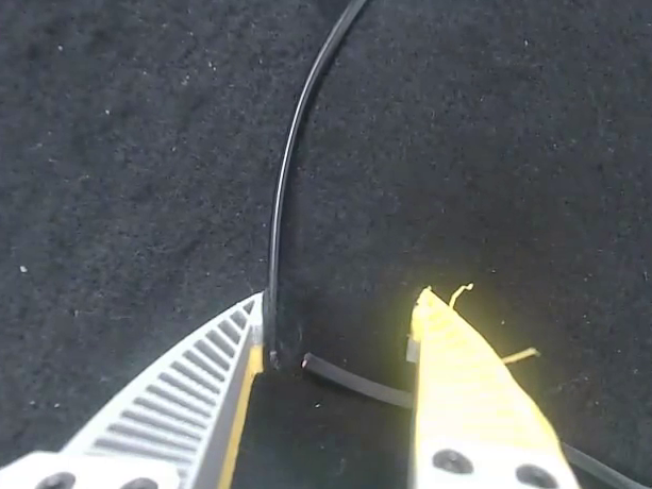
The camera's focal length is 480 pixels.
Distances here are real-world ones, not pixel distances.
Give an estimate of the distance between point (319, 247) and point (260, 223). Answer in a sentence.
The direct distance between point (319, 247) and point (260, 223) works out to 0.020 m.

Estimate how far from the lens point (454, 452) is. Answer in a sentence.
The range from the camera to point (454, 452) is 0.077 m.

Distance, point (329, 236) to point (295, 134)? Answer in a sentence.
Point (295, 134) lies at a distance from point (329, 236) of about 0.034 m.

